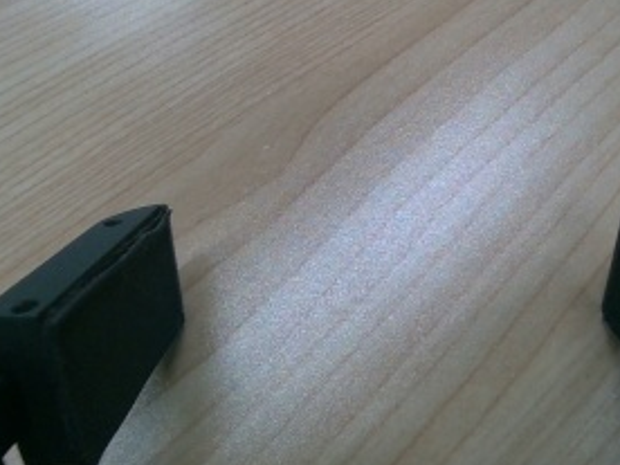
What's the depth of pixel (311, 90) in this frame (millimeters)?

Maybe 123 millimeters.

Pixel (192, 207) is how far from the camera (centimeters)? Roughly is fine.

About 11 centimeters from the camera.

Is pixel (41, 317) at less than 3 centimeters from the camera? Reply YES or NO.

NO

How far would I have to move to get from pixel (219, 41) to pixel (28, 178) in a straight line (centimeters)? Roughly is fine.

The distance is about 6 centimeters.

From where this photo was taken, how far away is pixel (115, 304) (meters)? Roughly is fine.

Pixel (115, 304) sits about 0.07 meters away.

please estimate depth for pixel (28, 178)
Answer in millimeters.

Pixel (28, 178) sits about 119 millimeters away.

